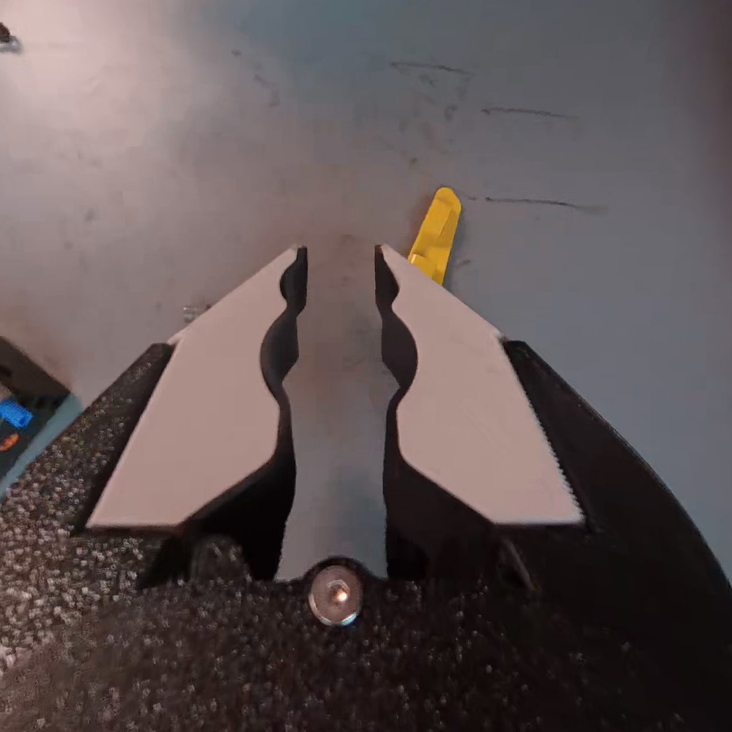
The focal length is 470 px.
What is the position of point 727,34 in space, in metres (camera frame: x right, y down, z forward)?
(0.143, -0.134, 0.172)

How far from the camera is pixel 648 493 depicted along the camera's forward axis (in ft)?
0.24

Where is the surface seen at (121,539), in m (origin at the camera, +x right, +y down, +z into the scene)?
(-0.033, 0.022, 0.064)

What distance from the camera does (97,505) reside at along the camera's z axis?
6.7 cm

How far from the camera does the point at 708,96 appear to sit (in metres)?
0.17

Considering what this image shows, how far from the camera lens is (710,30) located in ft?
0.56

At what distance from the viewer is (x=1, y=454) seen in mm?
153

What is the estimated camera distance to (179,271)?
0.17 m

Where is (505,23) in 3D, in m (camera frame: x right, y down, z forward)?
(0.056, -0.141, 0.172)

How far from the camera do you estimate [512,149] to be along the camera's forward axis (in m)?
0.17

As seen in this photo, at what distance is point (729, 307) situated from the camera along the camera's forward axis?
0.556 ft

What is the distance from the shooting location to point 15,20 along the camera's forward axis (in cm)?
17.0

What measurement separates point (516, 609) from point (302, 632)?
2.3 cm

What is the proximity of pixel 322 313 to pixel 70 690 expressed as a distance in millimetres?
131
